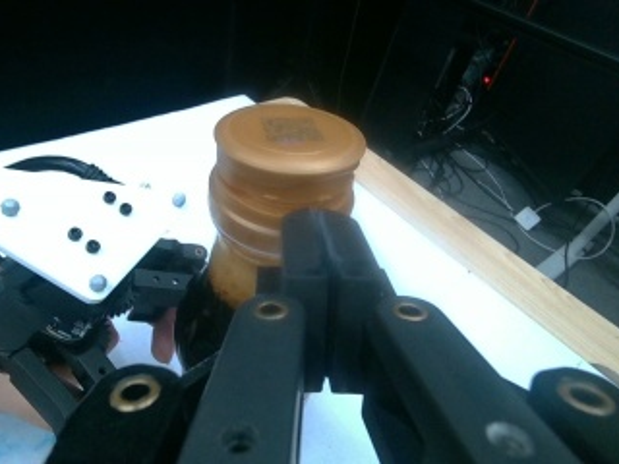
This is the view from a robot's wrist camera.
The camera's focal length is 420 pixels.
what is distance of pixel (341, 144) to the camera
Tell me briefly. Seen from the camera, pixel (341, 144) lies at a depth of 12 centimeters.
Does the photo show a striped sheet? no
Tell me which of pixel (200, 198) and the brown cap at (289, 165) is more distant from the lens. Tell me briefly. Of pixel (200, 198) and the brown cap at (289, 165), the one sitting further away is pixel (200, 198).
